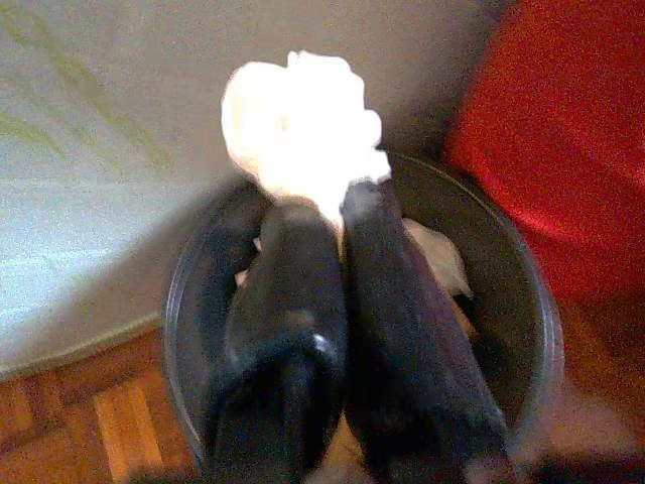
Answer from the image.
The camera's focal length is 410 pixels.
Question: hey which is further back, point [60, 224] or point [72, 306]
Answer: point [72, 306]

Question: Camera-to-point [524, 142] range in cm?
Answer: 27.4 cm

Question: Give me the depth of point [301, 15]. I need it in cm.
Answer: 23.0 cm

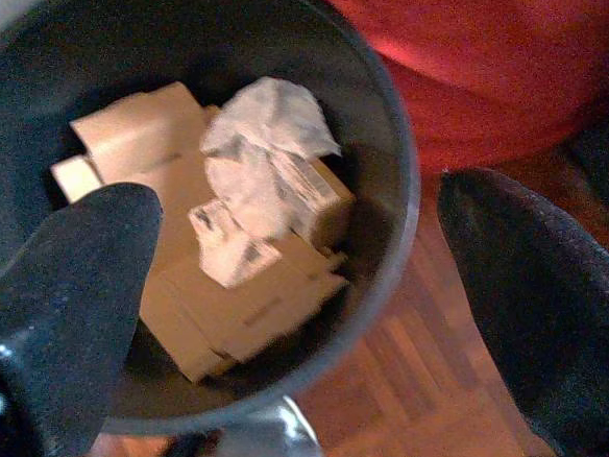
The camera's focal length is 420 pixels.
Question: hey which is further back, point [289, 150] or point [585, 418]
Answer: point [289, 150]

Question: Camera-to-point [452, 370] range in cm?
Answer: 53.1 cm

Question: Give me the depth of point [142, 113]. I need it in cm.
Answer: 33.6 cm

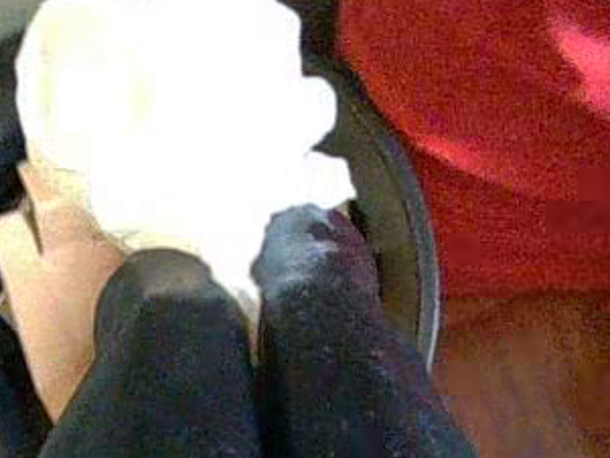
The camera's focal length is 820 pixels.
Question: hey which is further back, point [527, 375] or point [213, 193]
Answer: point [527, 375]

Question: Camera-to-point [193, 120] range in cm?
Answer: 9.3 cm

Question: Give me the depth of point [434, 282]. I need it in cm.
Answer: 40.9 cm

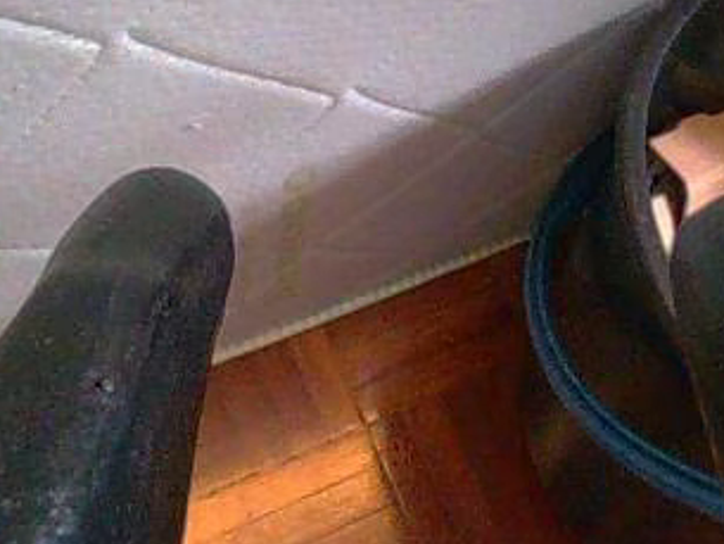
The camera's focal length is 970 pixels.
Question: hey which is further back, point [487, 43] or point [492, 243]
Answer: point [492, 243]

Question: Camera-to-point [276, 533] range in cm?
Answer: 60.0 cm

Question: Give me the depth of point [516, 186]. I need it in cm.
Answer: 55.2 cm

